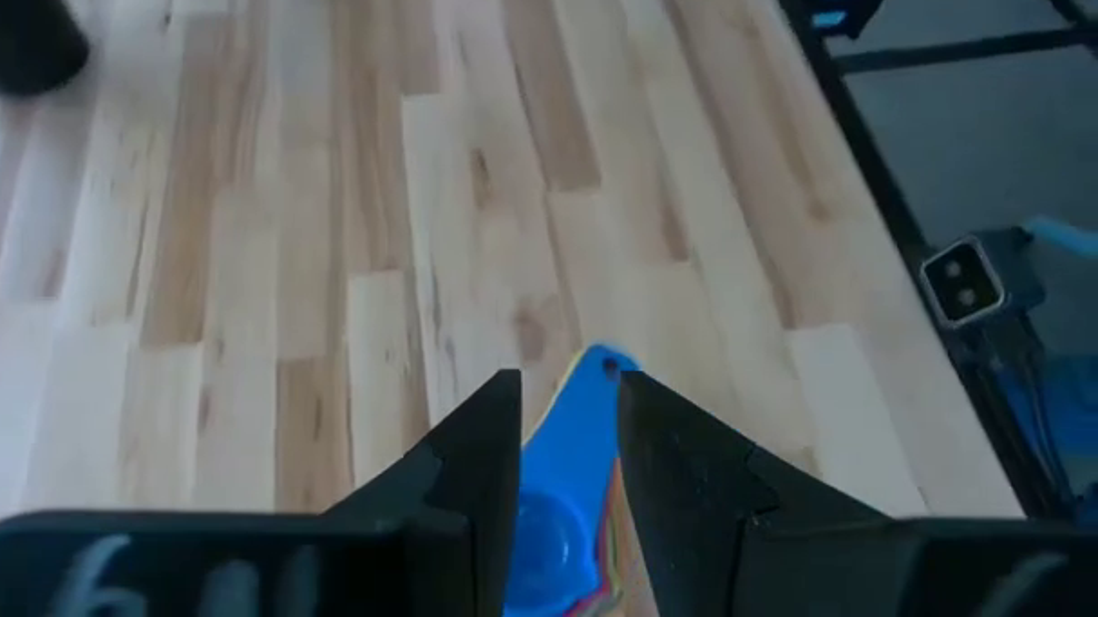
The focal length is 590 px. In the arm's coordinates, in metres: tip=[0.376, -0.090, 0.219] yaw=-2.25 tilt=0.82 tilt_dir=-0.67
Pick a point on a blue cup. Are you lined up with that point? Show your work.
Blue cup: pixel (565, 493)
Where the gripper would land if it went straight down: (551, 509)
Offset right in the image: about 0.006 m
Offset up in the image: about 0.006 m
Image right, in the arm's axes = (cos(yaw), sin(yaw)) = (cos(-2.25), sin(-2.25)) = (-0.628, -0.778)
Image up, in the arm's axes = (-sin(yaw), cos(yaw)) = (0.778, -0.628)
Move = offset right * image right + offset up * image up = 0.006 * (-0.628, -0.778) + 0.006 * (0.778, -0.628) = (0.001, -0.008) m
New position = tip + move = (0.376, -0.090) + (0.001, -0.008) = (0.377, -0.098) m
Distance to move = sqrt(0.001^2 + (-0.008)^2) = 0.008 m
Lined up (within 0.02 m)? 0.008 < 0.02, so yes
